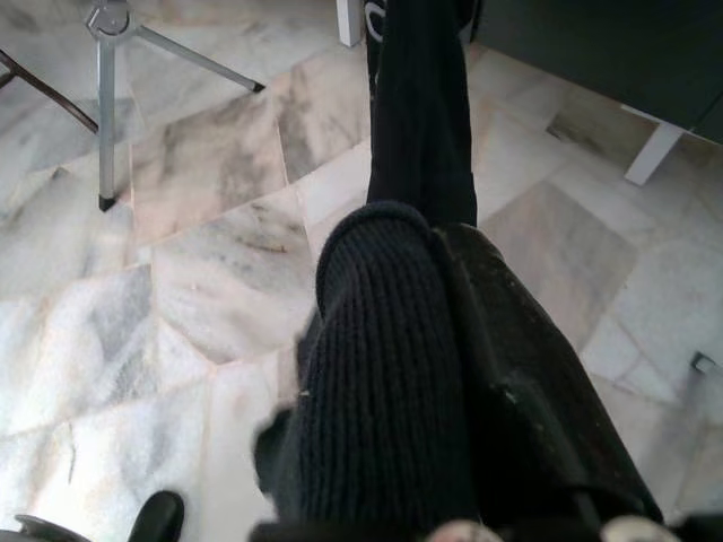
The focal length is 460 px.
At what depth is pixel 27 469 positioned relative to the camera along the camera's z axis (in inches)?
28.27

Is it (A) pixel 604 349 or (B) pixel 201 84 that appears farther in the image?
(B) pixel 201 84

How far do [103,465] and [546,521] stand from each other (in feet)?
2.697

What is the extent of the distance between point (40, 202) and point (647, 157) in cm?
122.4

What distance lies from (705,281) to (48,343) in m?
1.155

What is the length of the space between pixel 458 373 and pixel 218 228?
2.939ft

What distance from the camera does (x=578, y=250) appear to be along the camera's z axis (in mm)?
824

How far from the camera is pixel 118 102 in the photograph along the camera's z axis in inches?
43.35

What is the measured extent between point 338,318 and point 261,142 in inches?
39.13

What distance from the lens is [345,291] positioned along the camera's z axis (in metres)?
0.067

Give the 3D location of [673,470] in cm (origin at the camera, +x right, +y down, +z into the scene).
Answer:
(43.5, 28.9, 63.7)

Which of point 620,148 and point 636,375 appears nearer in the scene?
point 636,375

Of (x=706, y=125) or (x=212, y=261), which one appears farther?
(x=212, y=261)

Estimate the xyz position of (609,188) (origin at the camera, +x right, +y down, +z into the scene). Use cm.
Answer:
(47.4, -14.4, 87.5)

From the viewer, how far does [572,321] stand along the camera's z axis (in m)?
0.760

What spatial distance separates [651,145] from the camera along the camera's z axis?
32.11 inches

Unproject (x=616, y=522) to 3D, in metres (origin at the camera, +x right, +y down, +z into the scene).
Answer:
(0.034, 0.035, 0.062)

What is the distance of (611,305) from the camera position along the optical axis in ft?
2.518

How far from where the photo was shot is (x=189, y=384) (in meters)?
0.758

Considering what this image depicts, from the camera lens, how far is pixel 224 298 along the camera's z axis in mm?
829

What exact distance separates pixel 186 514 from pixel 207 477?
2.16 inches
